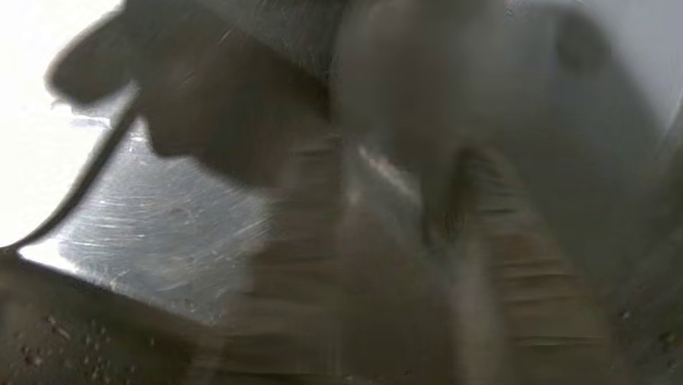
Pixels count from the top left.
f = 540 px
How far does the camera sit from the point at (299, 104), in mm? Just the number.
196

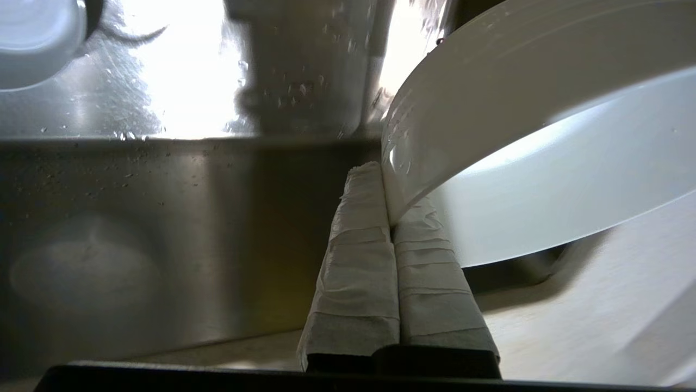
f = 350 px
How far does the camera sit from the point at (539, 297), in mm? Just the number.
246

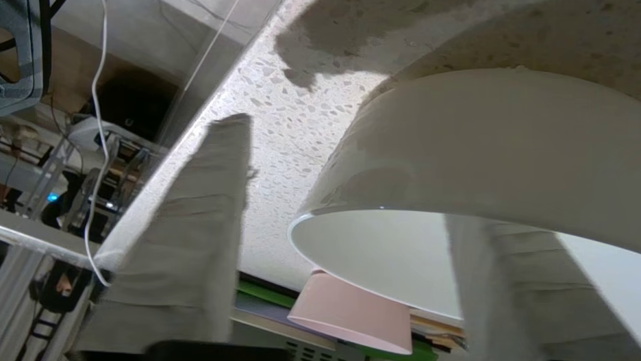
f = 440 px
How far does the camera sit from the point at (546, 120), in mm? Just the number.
103

